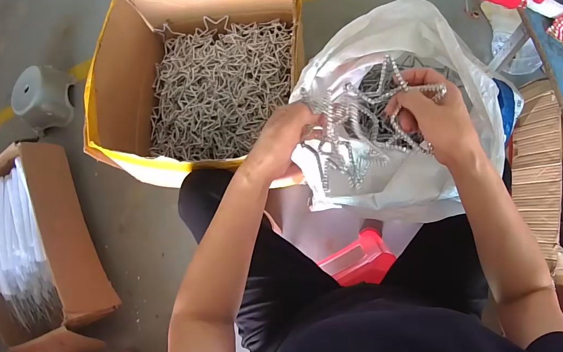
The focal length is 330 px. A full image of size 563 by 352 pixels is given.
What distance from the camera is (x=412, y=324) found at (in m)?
0.264

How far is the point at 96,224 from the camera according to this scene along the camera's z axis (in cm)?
112.5

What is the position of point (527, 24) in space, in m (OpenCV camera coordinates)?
(0.392, -0.241, 0.385)

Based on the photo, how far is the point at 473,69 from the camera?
41.4 centimetres

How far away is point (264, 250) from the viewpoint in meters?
0.563

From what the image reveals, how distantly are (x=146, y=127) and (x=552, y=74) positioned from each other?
3.457ft

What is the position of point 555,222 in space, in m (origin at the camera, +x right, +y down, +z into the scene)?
(0.601, 0.113, 0.546)

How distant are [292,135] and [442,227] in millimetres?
381

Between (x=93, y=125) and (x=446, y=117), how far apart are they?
0.749 m

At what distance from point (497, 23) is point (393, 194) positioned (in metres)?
0.968

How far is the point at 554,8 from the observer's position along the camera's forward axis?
0.351m

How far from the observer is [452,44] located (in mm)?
419

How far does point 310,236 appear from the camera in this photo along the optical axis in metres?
1.062

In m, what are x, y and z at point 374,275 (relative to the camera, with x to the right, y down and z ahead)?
(0.174, 0.190, 0.597)

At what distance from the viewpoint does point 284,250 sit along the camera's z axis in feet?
1.847

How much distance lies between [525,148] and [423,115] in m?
0.568

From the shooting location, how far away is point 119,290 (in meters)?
1.068
